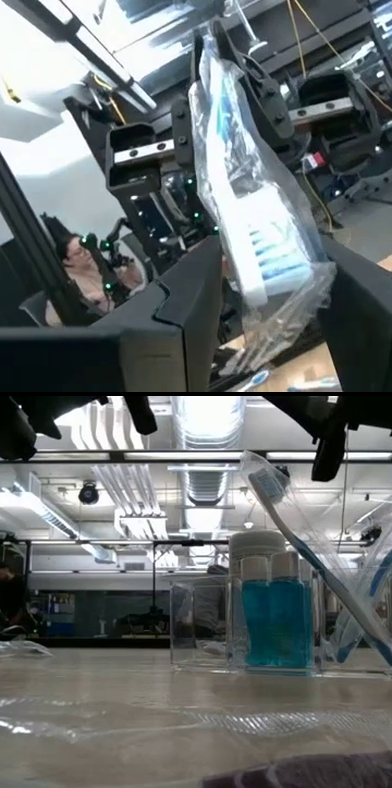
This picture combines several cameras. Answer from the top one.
gripper lateral delta to the wrapped toothbrush at x=245, y=222 (centimetres; count right as positive) = -0.8
vertical aim offset for the wrapped toothbrush at x=245, y=222, gripper frame (centimetres; positive means up) = +1.5
